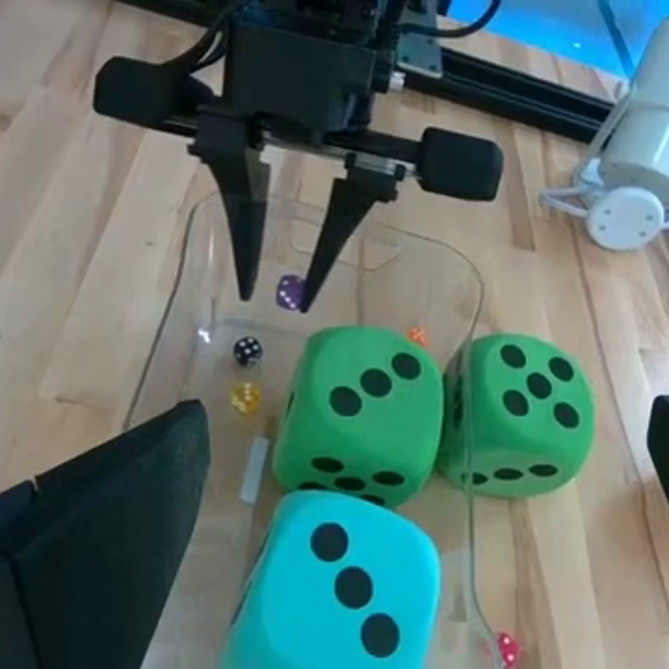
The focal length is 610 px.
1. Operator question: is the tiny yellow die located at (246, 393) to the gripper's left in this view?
yes
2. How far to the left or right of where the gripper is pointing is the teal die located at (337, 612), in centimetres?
3.2 centimetres to the left
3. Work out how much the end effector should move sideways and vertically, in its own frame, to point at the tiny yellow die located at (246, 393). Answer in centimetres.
10.0 centimetres to the left and 11.3 centimetres down
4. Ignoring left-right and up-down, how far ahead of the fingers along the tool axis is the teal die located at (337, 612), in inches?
approx. 3.8 inches
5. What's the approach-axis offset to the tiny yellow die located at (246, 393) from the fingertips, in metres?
approx. 0.249 metres
